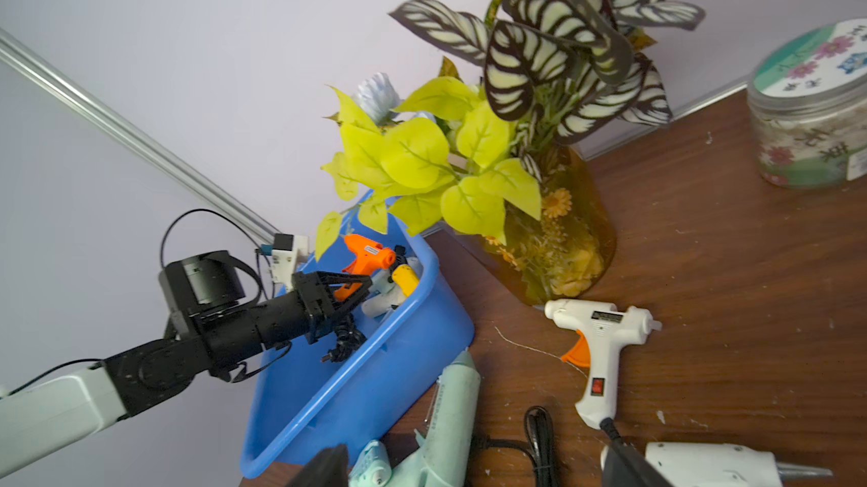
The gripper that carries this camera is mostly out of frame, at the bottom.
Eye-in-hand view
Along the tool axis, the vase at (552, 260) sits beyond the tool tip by 10.1 in.
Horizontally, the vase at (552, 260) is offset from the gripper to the right.
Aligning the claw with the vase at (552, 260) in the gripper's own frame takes 3.4 in right and 2.2 in down.
